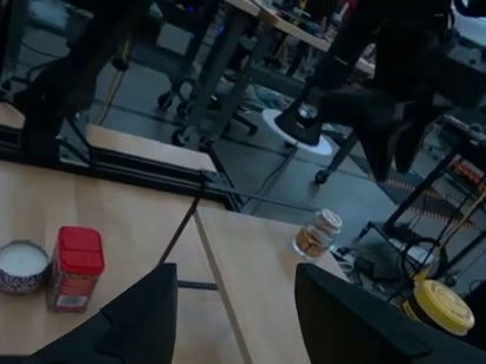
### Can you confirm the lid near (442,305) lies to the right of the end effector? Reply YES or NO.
YES.

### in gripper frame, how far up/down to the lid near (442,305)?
It's 12.4 cm down in the gripper's frame.

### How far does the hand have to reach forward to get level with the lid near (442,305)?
Around 17.1 cm to go.

